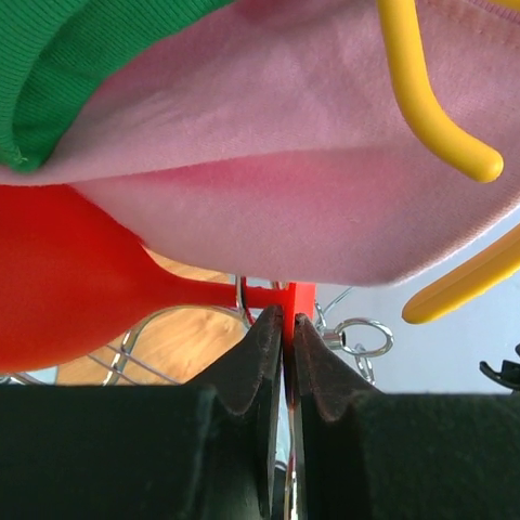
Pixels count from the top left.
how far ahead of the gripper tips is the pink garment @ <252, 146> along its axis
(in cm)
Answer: ~0.7 cm
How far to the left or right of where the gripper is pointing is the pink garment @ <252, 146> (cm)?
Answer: left by 0.8 cm
